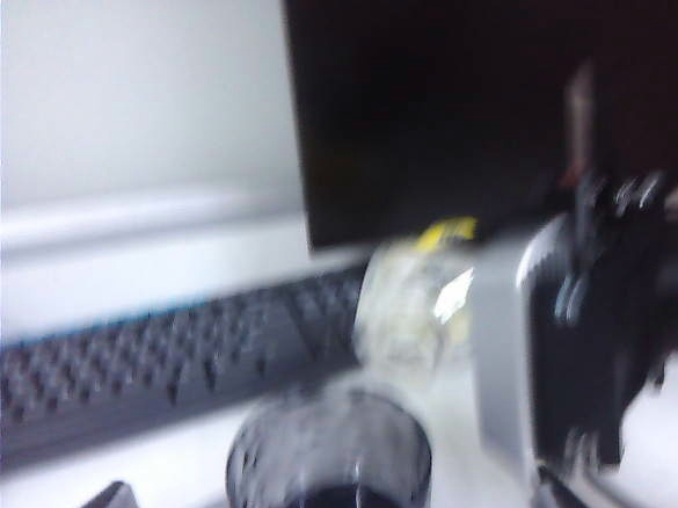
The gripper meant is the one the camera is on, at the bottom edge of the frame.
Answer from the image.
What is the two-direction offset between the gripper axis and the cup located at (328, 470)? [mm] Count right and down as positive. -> [-16, 116]
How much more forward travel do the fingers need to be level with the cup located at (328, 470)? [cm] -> 10.6
